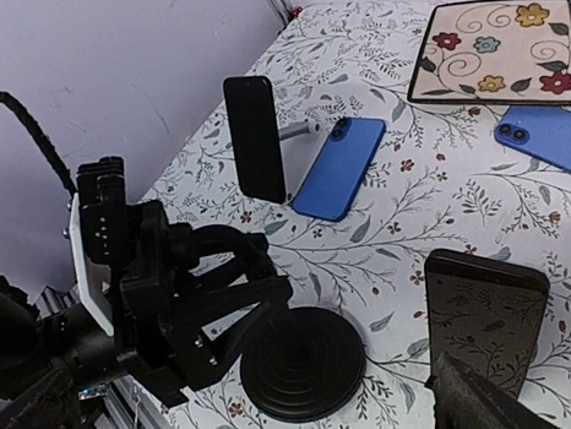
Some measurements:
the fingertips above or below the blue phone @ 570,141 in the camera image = below
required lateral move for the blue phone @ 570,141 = right
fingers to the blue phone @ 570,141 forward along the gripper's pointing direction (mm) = 251
